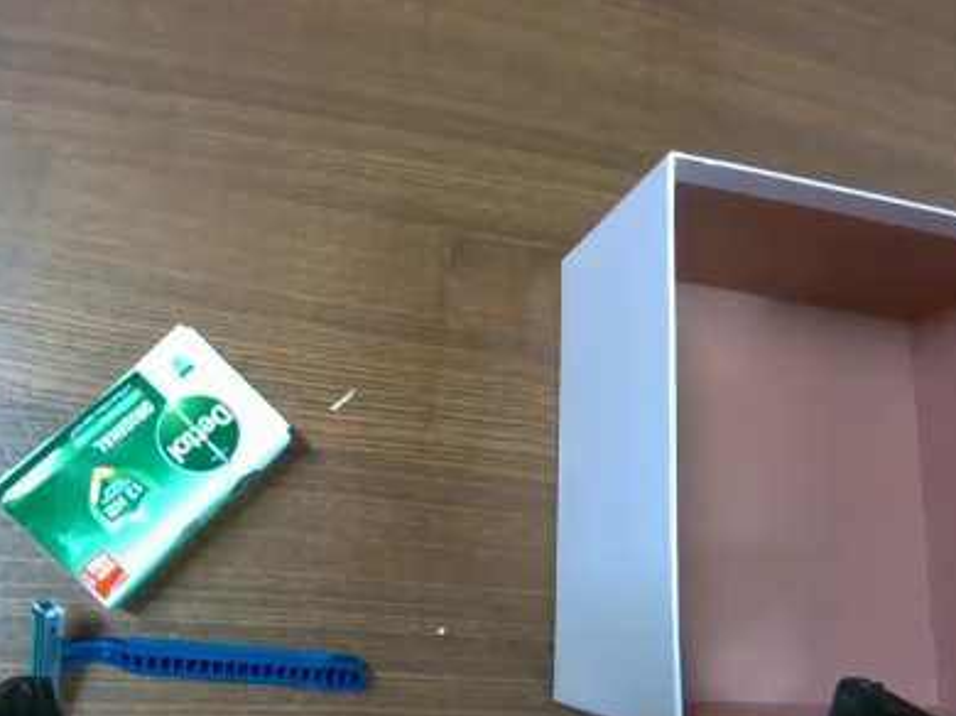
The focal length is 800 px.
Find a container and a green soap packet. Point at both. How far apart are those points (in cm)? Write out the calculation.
Container: pixel (844, 491), depth ≈ 36.7 cm
Green soap packet: pixel (113, 494), depth ≈ 26.4 cm
Offset in the image plane ≈ 29.5 cm
Depth offset = 36.7 - 26.4 = 10.3 cm
Straight-line distance = sqrt(offset in the image plane^2 + depth offset^2) = sqrt(29.5^2 + 10.3^2) = 31.2 cm
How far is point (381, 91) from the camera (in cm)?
35.2
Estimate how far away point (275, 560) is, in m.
0.30
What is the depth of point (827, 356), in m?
0.38
